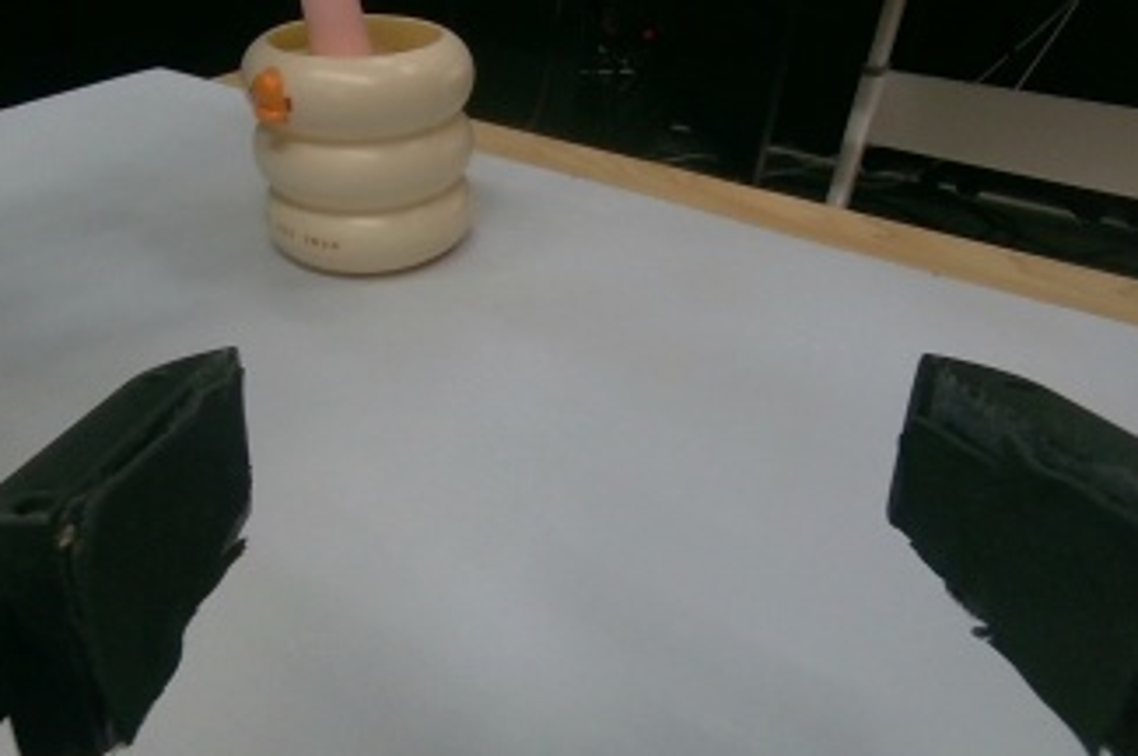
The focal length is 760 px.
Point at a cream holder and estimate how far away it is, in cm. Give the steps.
Pixel: (362, 152)
Endpoints: (357, 57), (357, 271)
Size in pixels = 271 − 57 = 214 px
True size ≈ 9.2 cm
Distance = focal length × true size ÷ size in pixels = 760 × 9.2 ÷ 214 = 32.7 cm
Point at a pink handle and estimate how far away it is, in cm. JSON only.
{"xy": [330, 1], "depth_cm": 31.8}
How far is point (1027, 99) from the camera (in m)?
1.381
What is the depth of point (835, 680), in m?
0.194
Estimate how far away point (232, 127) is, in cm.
52.2
